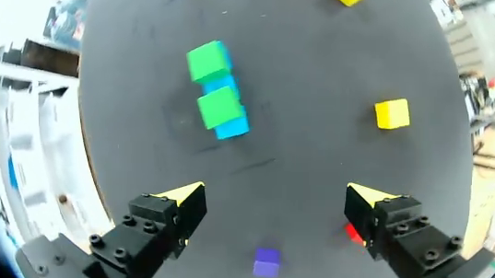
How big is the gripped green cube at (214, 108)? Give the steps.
True size ≈ 3.6 cm
Opposite edges: (201, 114), (237, 99)
Size in the image = √((237 - 201)² + (114 - 99)²) = 39 px
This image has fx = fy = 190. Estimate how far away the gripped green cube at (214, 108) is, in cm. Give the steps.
Depth = focal length · true size / size in the image = 190 · 3.6 / 39 = 17.5 cm
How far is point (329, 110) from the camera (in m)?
0.222
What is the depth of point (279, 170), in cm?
22.3
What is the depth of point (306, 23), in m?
0.226
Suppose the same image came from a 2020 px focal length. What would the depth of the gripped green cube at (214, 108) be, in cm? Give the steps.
Depth = focal length · true size / size in the image = 2020 · 3.6 / 39 = 186.5 cm
